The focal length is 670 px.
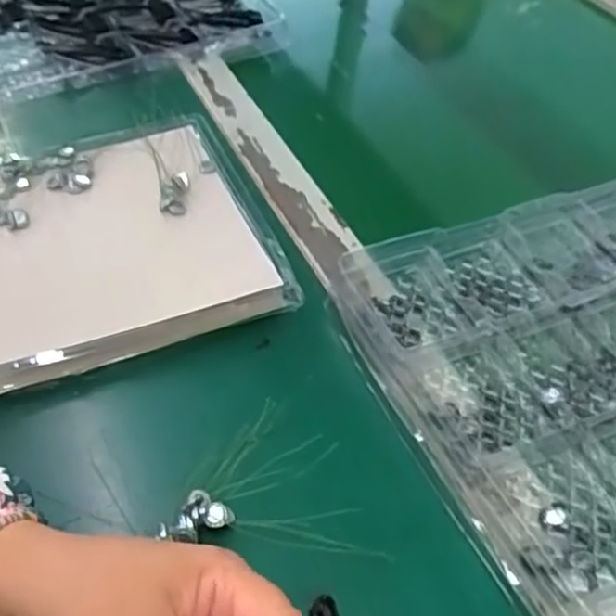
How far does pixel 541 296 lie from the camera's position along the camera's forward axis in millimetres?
436

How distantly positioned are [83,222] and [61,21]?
327mm

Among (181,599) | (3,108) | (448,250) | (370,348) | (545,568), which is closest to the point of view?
(181,599)

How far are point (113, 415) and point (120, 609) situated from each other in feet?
0.580

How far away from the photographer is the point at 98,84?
23.56 inches

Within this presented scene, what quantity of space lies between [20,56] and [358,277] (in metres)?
0.439

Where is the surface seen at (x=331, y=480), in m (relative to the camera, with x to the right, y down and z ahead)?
(0.012, 0.099, 0.387)

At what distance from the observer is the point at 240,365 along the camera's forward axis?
0.404m

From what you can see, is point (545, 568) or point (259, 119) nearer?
point (545, 568)

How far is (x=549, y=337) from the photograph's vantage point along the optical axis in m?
0.414

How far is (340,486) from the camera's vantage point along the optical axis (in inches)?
15.11

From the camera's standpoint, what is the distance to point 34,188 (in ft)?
1.546

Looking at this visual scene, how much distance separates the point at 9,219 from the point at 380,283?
252mm

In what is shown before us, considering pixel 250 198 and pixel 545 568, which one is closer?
pixel 545 568

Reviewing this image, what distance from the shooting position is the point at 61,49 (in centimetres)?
61.1

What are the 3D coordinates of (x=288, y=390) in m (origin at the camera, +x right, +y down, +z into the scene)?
(-0.013, 0.050, 0.409)

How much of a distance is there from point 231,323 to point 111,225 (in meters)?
0.116

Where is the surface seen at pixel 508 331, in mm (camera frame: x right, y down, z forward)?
(115, 14, 414)

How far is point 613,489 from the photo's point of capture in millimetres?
349

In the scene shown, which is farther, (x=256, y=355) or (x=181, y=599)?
(x=256, y=355)

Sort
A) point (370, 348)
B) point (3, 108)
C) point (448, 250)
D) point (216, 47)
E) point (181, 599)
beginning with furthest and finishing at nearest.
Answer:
1. point (216, 47)
2. point (3, 108)
3. point (448, 250)
4. point (370, 348)
5. point (181, 599)

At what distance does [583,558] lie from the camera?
1.066 ft

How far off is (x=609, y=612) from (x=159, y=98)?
0.462 m
